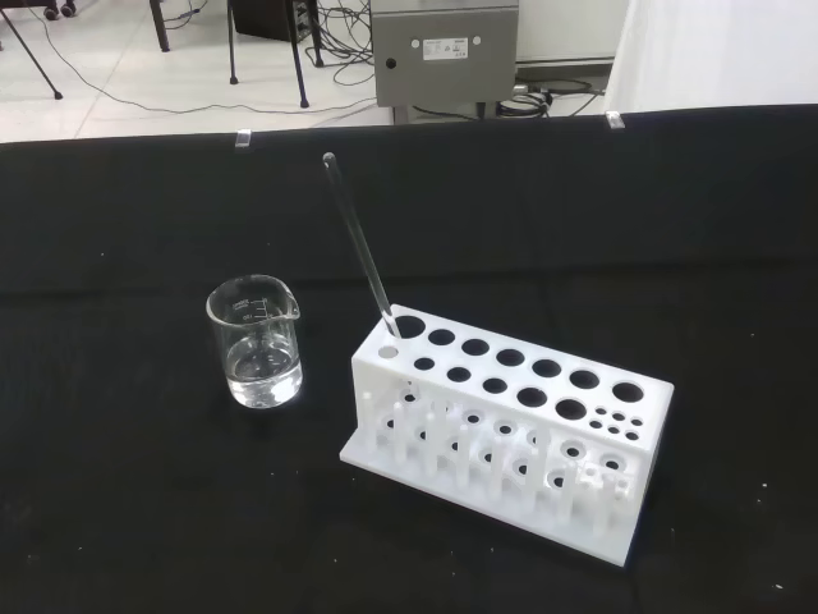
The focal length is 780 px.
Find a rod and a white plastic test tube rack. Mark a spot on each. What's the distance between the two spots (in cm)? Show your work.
Rod: pixel (339, 191), depth ≈ 53.0 cm
White plastic test tube rack: pixel (532, 435), depth ≈ 56.3 cm
Offset in the image plane ≈ 21.9 cm
Depth offset = 56.3 - 53.0 = 3.3 cm
Distance = √(offset in the image plane² + depth offset²) = √(21.9² + 3.3²) = 22.1 cm
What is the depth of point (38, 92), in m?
2.846
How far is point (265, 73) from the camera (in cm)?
294.3
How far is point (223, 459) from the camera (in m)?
0.635
